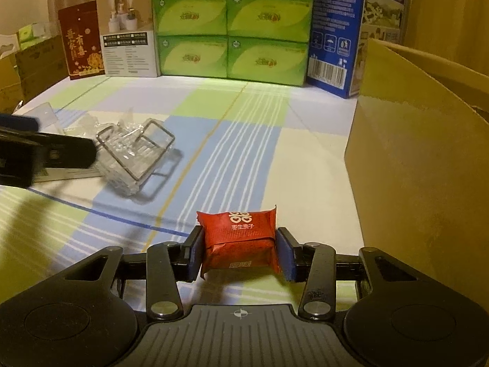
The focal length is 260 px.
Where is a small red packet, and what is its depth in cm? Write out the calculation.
Pixel: (238, 239)
Edge pixels: (236, 212), (239, 267)
Span in the image = sqrt((239 - 236)**2 + (267 - 212)**2) = 55 px
Actual span ~ 2.8 cm
Distance from the camera = focal length * actual span / span in the image = 260 * 2.8 / 55 = 13.2 cm
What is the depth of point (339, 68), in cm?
35.8
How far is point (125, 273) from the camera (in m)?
0.080
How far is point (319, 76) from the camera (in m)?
0.391
